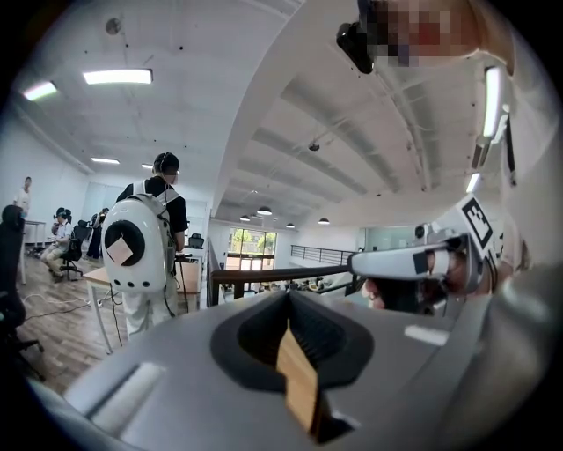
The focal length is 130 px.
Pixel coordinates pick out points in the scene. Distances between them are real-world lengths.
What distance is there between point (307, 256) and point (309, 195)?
3.520 m

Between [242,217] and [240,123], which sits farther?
[242,217]

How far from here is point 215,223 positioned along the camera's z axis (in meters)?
6.602

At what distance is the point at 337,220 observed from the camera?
666.6cm

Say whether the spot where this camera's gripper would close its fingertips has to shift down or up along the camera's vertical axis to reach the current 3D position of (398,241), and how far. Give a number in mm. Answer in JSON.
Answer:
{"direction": "down", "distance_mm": 802}

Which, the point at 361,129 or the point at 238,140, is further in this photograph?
the point at 361,129

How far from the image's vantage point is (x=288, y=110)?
215.6cm

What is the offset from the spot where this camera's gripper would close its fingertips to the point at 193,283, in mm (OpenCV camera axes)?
(-797, 449, 856)

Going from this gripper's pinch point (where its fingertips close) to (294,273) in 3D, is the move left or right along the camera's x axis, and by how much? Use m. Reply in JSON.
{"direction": "right", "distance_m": 0.065}

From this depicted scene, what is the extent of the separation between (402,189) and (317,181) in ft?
12.422

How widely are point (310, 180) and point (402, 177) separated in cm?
343.2

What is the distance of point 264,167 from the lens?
4.448 metres

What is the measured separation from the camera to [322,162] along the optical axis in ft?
12.767

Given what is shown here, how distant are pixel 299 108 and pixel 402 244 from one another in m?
7.369

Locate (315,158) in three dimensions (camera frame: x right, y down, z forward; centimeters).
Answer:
(93.6, -200.8, 373.9)

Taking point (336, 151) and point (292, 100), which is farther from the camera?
point (336, 151)

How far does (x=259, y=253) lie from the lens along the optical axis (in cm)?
779.0

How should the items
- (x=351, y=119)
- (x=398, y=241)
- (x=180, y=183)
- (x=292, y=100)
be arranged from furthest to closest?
(x=398, y=241) > (x=180, y=183) > (x=351, y=119) > (x=292, y=100)

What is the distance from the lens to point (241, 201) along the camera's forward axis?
6802 millimetres

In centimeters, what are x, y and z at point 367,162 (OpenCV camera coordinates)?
(230.2, -174.5, 315.9)

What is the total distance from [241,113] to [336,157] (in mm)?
3401

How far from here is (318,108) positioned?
1.990m

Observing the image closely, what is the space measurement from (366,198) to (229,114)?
6287 millimetres

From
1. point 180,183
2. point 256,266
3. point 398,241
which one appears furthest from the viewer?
point 256,266

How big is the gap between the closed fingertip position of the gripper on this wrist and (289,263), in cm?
803.5

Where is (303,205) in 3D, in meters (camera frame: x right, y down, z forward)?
(1.020, -1.021, 6.871)

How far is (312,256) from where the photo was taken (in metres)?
7.336
